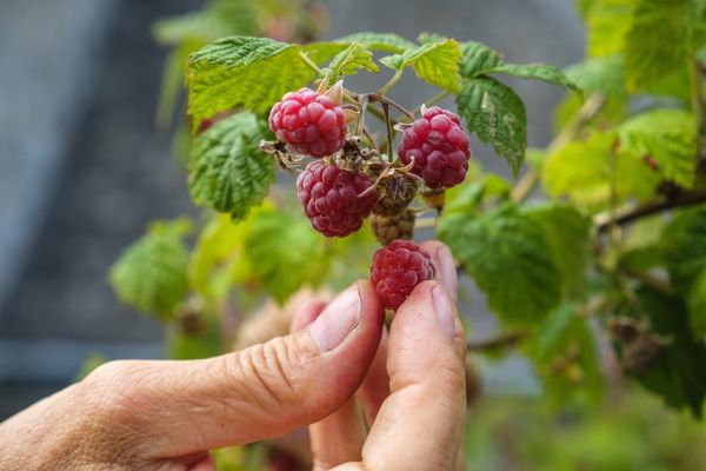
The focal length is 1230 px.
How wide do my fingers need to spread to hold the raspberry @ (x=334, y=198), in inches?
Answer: About 0.7 inches, judging by the image.
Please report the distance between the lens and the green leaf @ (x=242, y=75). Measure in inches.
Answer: Depth: 12.5 inches.
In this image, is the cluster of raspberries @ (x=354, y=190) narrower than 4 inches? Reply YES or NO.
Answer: YES
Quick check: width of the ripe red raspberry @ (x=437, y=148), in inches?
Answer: Probably around 0.7 inches.
